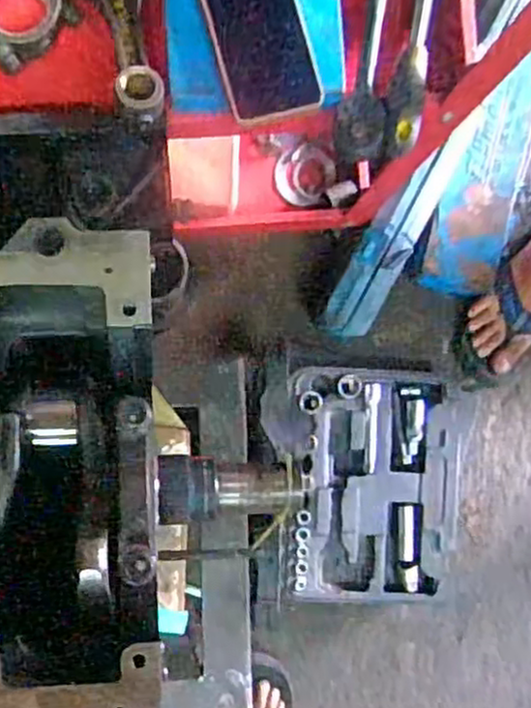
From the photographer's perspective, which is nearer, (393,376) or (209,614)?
(209,614)

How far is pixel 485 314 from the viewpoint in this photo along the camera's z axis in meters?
1.144

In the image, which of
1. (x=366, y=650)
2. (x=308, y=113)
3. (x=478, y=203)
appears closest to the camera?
(x=308, y=113)

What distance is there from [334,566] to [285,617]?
0.103 meters

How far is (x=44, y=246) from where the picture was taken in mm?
414

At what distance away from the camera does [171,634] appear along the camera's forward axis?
684 millimetres

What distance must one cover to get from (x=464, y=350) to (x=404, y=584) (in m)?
0.357

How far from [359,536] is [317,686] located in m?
0.237

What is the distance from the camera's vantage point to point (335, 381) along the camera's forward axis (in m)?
1.050

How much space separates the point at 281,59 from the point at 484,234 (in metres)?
0.557

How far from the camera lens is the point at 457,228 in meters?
1.134

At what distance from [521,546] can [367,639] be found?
0.288 meters

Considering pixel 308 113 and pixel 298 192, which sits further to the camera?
pixel 298 192

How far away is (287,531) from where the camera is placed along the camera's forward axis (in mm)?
1011

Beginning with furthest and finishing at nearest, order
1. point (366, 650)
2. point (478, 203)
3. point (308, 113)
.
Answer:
point (478, 203), point (366, 650), point (308, 113)

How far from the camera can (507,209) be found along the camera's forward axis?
46.24 inches

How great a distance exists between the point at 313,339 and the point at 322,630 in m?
0.421

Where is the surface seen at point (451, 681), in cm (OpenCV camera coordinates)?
(28.7, 50.7, 108.1)

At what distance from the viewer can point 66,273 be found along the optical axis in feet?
1.356

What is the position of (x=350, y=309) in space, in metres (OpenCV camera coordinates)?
(0.113, -0.052, 1.053)

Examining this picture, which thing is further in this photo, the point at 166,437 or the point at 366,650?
the point at 366,650

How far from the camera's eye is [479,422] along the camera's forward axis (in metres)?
1.135

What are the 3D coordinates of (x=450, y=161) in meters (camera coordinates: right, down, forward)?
(0.245, -0.250, 1.098)
